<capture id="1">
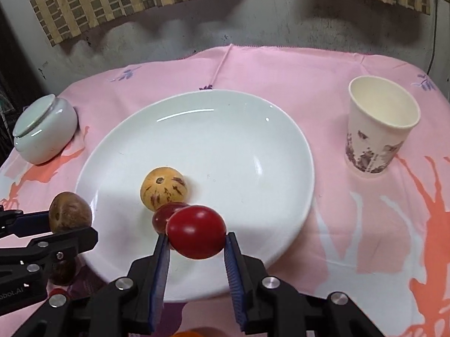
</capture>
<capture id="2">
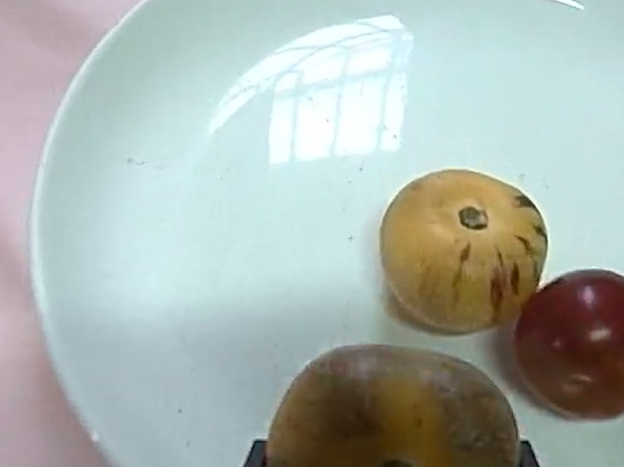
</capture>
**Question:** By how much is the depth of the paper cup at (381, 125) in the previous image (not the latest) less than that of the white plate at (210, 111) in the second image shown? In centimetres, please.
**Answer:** 9.3 cm

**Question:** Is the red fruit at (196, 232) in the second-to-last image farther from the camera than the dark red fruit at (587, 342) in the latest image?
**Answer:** Nope

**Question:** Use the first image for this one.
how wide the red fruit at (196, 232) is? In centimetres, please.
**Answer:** Roughly 3.1 cm

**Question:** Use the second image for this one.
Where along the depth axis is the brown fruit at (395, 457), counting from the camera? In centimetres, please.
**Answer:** Roughly 10.0 cm

